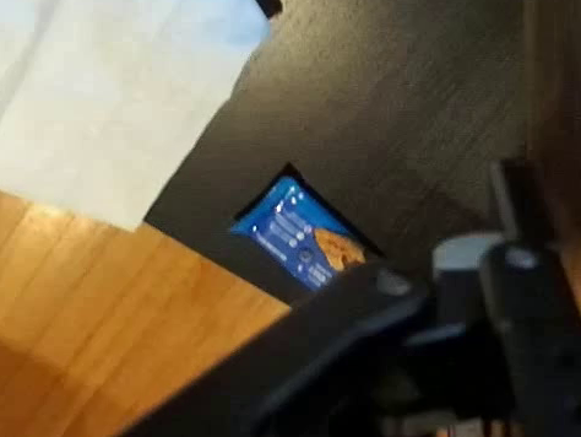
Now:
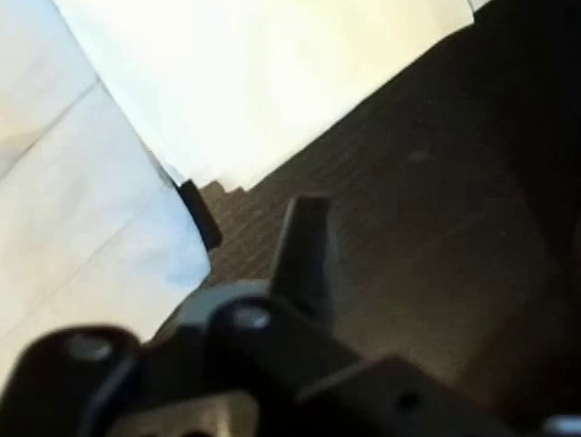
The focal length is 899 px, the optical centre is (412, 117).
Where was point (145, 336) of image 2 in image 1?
[225, 95]
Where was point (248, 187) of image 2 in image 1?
out of view
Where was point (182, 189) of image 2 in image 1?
out of view
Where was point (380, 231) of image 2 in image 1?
out of view
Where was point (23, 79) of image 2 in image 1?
out of view
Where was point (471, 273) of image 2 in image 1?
out of view
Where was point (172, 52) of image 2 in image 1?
out of view
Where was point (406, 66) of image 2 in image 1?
out of view
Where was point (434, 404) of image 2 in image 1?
on the gripper
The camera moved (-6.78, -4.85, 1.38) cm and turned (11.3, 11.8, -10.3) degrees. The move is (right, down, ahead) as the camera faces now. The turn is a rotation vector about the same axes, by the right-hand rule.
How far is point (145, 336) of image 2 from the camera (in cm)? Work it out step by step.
Match in image 1: (225, 95)
Lens distortion: small
With the camera's turn undone = (225, 95) rotated by (-11.3, -11.8, 10.3) degrees = (8, 224)
Shift in x = 8 - 145 = -137 px
Pixels from centre = 8 - 412 = -404 px
Depth = (focal length * move right - pixels from centre * move ahead) / shift = (899 * (-6.78) - (-404) * 1.38) / (-137) = (-6095.22 - (-557.52)) / (-137) = -5537.7 / (-137) = 40.4 cm
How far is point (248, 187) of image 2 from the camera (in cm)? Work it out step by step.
Match in image 1: out of view, so can't triangulate
Depth: about 43.9 cm
